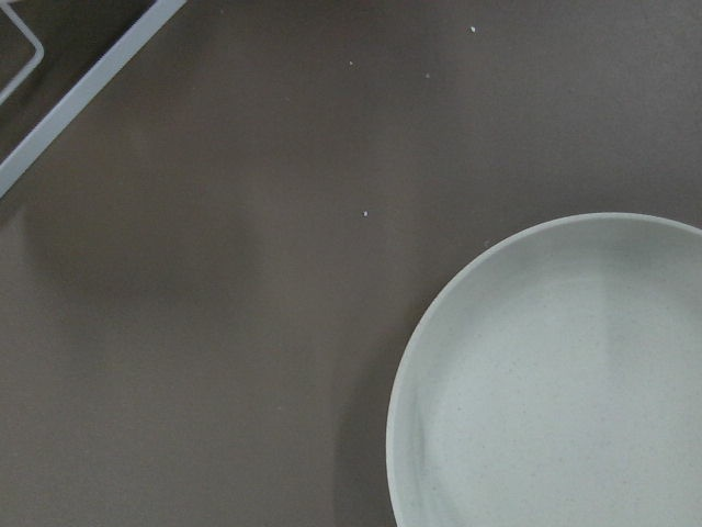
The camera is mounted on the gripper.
distance the spot at pixel 462,399 and the spot at pixel 432,287
A) 24 millimeters
B) 109 millimeters
C) 51 millimeters
D) 235 millimeters
C
Check: the spot at pixel 310,362 nearer than 100 millimeters to camera?
A) Yes
B) No
B
Distance between the spot at pixel 123,187 and the spot at pixel 68,190 please
26 millimeters.
the depth at the spot at pixel 432,287?
A) 109 millimeters
B) 231 millimeters
C) 75 millimeters
D) 159 millimeters
B
